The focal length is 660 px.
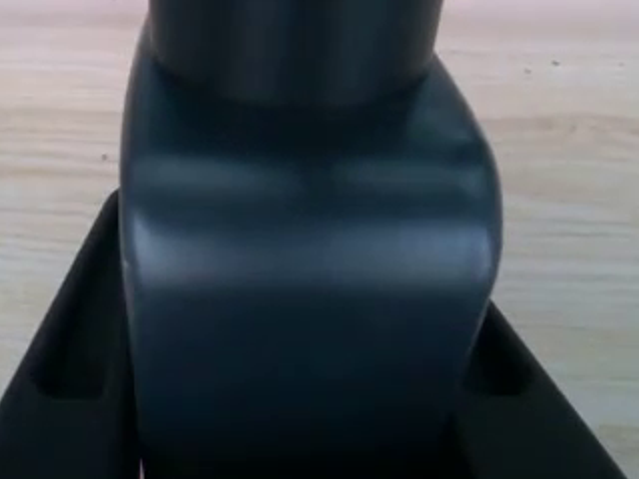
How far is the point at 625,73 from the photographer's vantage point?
304 millimetres

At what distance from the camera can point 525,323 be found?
18.9cm

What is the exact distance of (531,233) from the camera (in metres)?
0.217

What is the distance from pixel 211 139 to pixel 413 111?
0.068 ft

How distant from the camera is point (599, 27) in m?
0.340

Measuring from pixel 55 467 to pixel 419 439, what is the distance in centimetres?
4.1

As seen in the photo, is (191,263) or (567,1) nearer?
(191,263)

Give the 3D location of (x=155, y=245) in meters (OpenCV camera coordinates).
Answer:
(-0.015, 0.001, 0.060)

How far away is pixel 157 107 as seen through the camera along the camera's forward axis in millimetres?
65

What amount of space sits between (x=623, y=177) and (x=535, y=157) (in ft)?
0.093

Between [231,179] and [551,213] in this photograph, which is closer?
[231,179]

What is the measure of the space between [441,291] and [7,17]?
14.05 inches

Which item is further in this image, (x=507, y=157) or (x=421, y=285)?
(x=507, y=157)

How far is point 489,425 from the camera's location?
0.265 feet

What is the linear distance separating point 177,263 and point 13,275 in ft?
0.497

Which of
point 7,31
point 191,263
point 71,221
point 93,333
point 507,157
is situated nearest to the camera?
point 191,263

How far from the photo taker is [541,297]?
0.197 metres

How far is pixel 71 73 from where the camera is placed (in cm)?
29.1

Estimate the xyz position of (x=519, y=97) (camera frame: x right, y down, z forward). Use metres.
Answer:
(0.080, -0.058, 0.284)

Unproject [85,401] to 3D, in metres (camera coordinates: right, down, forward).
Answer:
(-0.028, 0.019, 0.075)

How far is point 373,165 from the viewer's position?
2.49 inches

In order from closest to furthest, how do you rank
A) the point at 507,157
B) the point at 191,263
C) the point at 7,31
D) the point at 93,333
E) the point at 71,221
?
the point at 191,263
the point at 93,333
the point at 71,221
the point at 507,157
the point at 7,31
